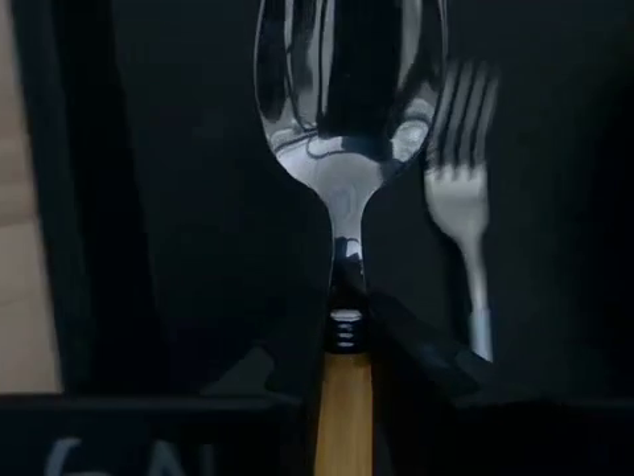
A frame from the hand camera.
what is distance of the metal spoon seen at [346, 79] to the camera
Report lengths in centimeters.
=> 8.3 cm
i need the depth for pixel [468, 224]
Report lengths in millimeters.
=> 141 mm
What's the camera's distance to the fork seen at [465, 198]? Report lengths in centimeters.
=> 14.2 cm
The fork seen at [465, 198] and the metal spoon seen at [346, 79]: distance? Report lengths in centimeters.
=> 7.5 cm
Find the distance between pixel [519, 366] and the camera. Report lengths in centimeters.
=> 14.1 cm
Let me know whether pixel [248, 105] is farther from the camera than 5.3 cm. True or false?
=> true
